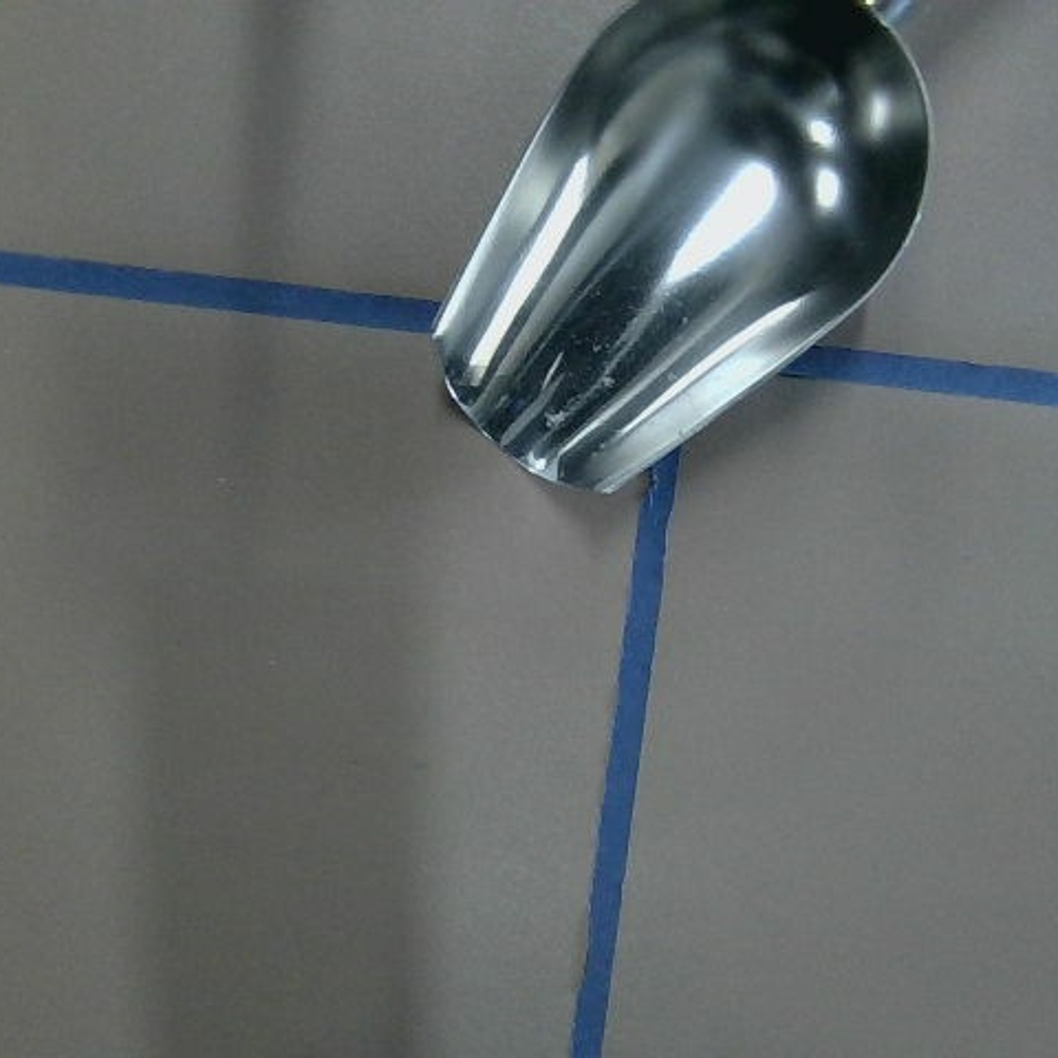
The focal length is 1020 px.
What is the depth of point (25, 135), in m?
0.303
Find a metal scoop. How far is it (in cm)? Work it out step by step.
Position in the image: (688, 221)
Edges: (541, 125), (830, 331)
Size in pixels = √((830 - 541)² + (331 - 125)²) = 355 px
Actual size ≈ 9.4 cm
Depth = focal length · actual size / size in pixels = 1020 · 9.4 / 355 = 27.0 cm
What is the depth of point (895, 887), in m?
0.320
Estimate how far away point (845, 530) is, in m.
0.309
